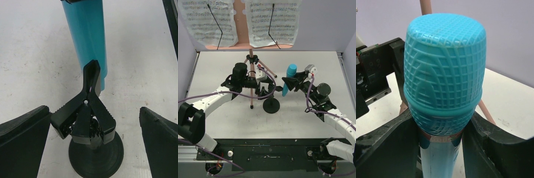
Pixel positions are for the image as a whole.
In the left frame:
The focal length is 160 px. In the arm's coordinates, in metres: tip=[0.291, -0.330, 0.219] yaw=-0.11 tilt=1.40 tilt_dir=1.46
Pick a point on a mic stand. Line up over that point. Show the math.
Mic stand: pixel (96, 156)
Going straight down, the gripper lands at: (94, 109)
Offset right in the image ≈ -0.005 m
Offset up in the image ≈ -0.016 m
Image right, in the arm's axes = (cos(yaw), sin(yaw)) = (cos(-0.11), sin(-0.11)) = (0.994, -0.110)
Image up, in the arm's axes = (-sin(yaw), cos(yaw)) = (0.110, 0.994)
Move = offset right * image right + offset up * image up = -0.005 * (0.994, -0.110) + (-0.016) * (0.110, 0.994) = (-0.007, -0.015) m
Target = tip + move = (0.291, -0.330) + (-0.007, -0.015) = (0.284, -0.345) m
Distance to move = sqrt((-0.007)^2 + (-0.015)^2) = 0.017 m
Already lined up (within 0.02 m)? 0.017 < 0.02, so yes
